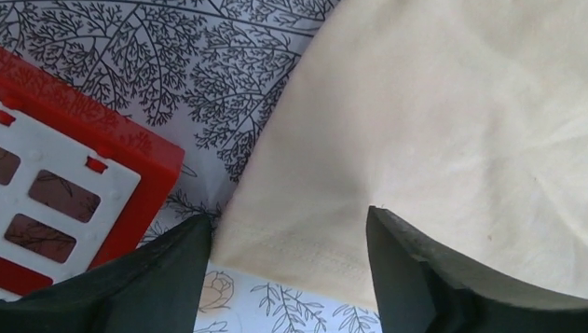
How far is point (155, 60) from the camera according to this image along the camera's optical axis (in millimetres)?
133

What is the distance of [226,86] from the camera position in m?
0.14

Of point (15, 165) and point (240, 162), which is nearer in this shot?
point (15, 165)

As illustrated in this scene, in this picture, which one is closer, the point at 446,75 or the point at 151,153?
the point at 151,153

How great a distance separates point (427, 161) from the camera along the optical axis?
0.16 meters

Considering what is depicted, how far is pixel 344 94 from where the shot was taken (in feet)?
0.49

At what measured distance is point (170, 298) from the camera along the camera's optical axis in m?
0.10

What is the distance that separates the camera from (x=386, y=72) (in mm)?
149

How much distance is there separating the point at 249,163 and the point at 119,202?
5.1 centimetres

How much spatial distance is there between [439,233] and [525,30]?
87mm

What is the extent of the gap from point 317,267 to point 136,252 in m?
0.09

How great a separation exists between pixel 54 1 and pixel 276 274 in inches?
4.85

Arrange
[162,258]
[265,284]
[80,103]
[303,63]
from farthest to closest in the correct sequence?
[265,284]
[303,63]
[80,103]
[162,258]

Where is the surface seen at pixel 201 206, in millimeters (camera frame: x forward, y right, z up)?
(150, -34, -15)

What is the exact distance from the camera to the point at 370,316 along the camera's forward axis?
0.18 m

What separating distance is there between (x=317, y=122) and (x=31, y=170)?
91 mm

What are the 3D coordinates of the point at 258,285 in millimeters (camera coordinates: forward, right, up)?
(163, -14, -49)

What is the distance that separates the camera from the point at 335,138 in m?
0.15

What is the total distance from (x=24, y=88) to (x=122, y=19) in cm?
4.0

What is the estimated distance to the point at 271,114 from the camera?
0.477 ft

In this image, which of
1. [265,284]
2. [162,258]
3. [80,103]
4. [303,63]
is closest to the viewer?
[162,258]

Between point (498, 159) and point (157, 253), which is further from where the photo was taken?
point (498, 159)

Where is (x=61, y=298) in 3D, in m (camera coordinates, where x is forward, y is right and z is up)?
(0.067, -0.039, -0.022)
